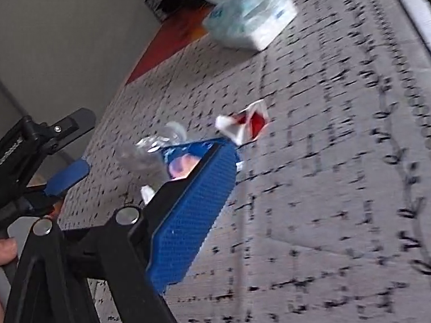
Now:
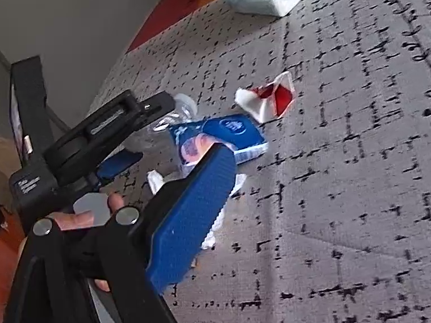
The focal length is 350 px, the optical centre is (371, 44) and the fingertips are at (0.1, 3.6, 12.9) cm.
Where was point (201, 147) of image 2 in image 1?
[186, 164]
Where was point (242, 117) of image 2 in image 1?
[223, 141]
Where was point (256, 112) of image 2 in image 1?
[235, 136]
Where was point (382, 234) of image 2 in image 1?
[330, 235]
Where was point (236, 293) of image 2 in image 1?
[213, 288]
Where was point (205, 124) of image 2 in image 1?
[190, 146]
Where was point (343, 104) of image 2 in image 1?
[307, 127]
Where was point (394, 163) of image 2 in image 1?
[344, 176]
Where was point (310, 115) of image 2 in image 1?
[280, 137]
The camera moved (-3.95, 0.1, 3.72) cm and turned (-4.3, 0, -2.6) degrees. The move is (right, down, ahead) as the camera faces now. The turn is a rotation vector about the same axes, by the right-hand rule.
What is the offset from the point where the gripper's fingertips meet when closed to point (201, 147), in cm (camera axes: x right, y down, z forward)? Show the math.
In image 1: (186, 164)
Lens distortion: too large to triangulate
Estimated depth ≈ 23.5 cm
Right of the camera ≈ -12.9 cm
Down from the camera ≈ 7.8 cm
From the fingertips = (right, down, depth) - fingertips = (-12.9, 7.8, 23.5) - (0.1, 3.6, 12.9) = (-13.0, 4.2, 10.6) cm
If I closed now, would that point be between the fingertips? no
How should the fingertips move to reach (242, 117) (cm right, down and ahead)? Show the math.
In image 1: (223, 141)
Lens distortion: too large to triangulate
Estimated depth ≈ 28.3 cm
Right of the camera ≈ -11.1 cm
Down from the camera ≈ 6.4 cm
From the fingertips = (right, down, depth) - fingertips = (-11.1, 6.4, 28.3) - (0.1, 3.6, 12.9) = (-11.2, 2.8, 15.4) cm
If I closed now, would that point be between the fingertips? no
